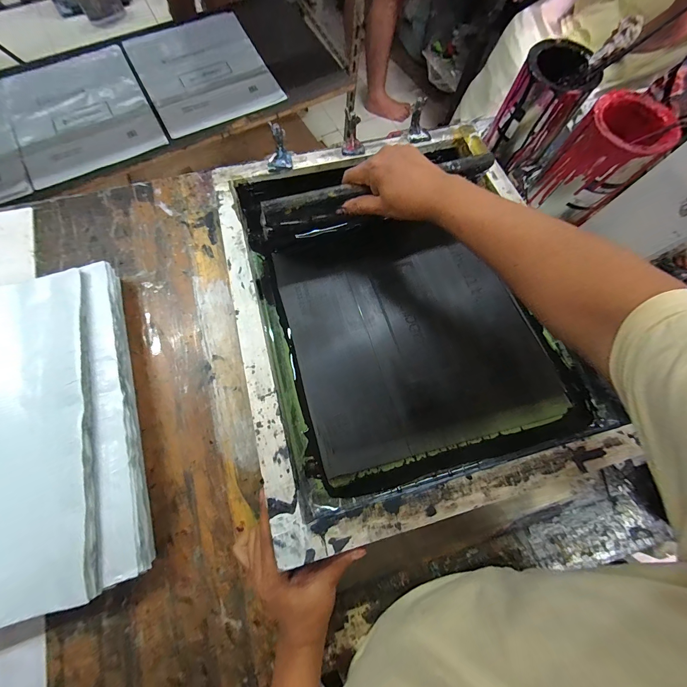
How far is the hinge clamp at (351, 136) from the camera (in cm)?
49.7
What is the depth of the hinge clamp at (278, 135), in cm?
47.9
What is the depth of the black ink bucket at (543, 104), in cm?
49.9
